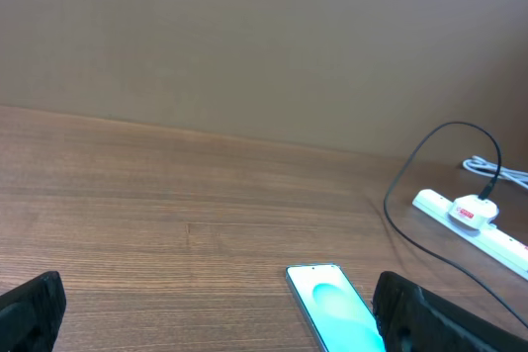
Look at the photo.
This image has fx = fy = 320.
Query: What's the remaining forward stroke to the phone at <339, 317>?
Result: 0.141 meters
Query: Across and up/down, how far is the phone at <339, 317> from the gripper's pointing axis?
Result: Right by 0.111 meters; down by 0.182 meters
